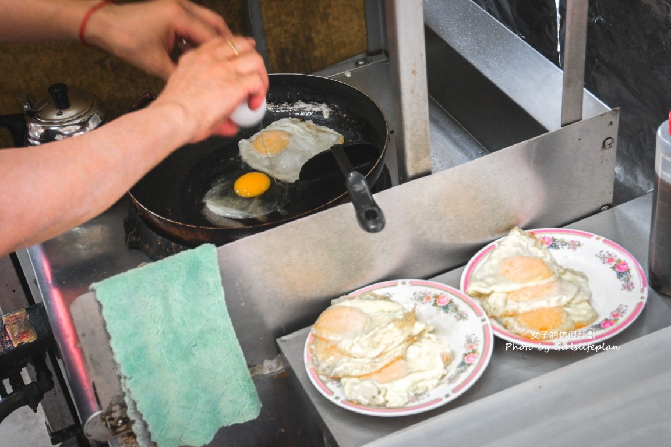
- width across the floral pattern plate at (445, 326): 0.19 metres
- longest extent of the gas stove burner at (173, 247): 0.32 metres
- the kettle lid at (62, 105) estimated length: 0.08 metres
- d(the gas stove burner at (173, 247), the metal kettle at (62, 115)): 0.26 metres
